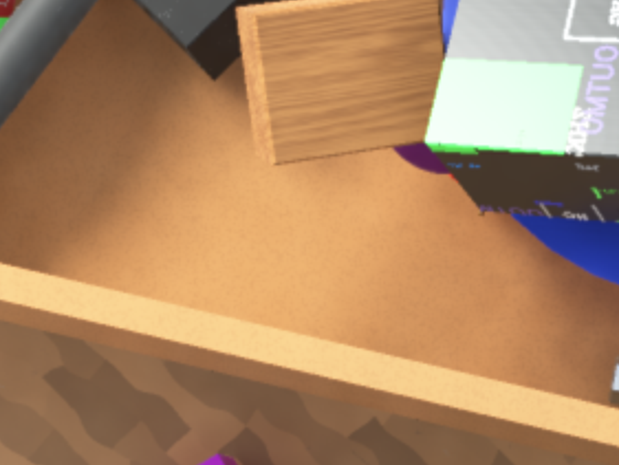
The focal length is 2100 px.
**Question:** Please report the distance between the lens and point (388,3).
**Answer:** 78.4cm

**Question:** From where this photo was taken, how far away is point (241,243)?
**Answer:** 95.1cm

**Question:** Please determine how far apart point (120,20) and point (106,142) are.
**Answer:** 5.7cm

**Question:** Determine whether point (106,142) is located at a distance greater than 70cm from the camera.
**Answer:** Yes

